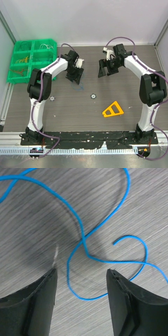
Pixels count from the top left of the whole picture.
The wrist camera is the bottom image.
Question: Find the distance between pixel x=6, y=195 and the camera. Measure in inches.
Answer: Approximately 4.1 inches

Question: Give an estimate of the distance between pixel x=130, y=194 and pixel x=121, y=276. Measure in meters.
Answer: Approximately 0.066 meters

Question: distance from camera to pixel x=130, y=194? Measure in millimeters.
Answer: Approximately 121 millimeters

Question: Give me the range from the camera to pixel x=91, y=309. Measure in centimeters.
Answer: Approximately 20.3 centimeters

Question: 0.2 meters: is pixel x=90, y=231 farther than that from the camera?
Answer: No

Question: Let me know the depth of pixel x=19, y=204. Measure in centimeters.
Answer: Approximately 10.9 centimeters

